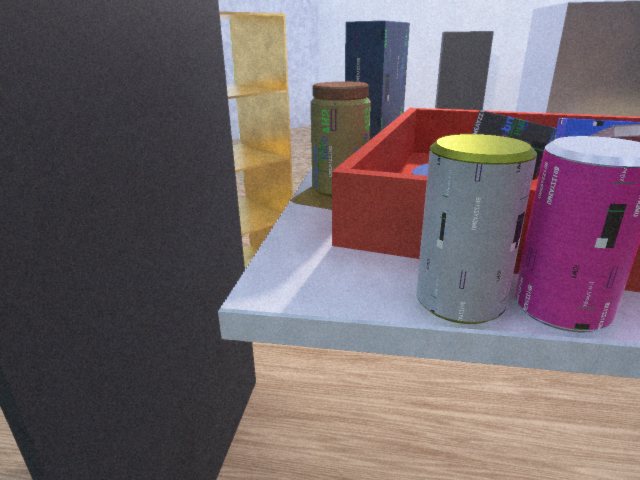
> Compute the depth of the jar at (337,128) in camera coordinates. I need it in centimeters.
I'd estimate 51.0 centimetres.
> What depth would a depth sensor at the camera report for point (376,107) in centimeters?
Estimated at 67.0 centimetres.
> What's the camera's distance to the can at (581,233) in centimeters?
Somewhere near 26.8 centimetres.
> Tell me how much more distant the box at (378,66) is than point (341,92). I need it in centimeters.
I'd say 15.0 centimetres.
> Guess how far point (393,179) is from the lens. I need it in centimeters.
Point (393,179) sits about 37.6 centimetres away.
> So is point (605,180) further from the camera than 10 centimetres, would you say? Write 1 for yes and 0 for no.
1
> Who's closer to the camera, point (450,307) or point (500,162)?
Point (500,162) is the nearer one.
> Tell me the distance from the camera to point (435,305). I need it in centimeters.
Roughly 31.0 centimetres.
